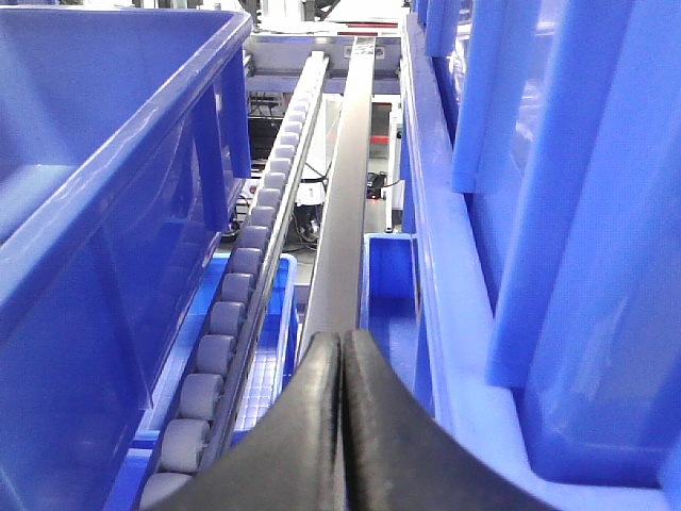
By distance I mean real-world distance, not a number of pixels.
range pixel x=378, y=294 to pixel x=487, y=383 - 105 cm
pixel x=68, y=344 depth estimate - 23 cm
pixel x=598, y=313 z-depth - 10 cm
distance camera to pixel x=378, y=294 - 118 cm
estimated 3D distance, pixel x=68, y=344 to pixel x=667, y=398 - 22 cm
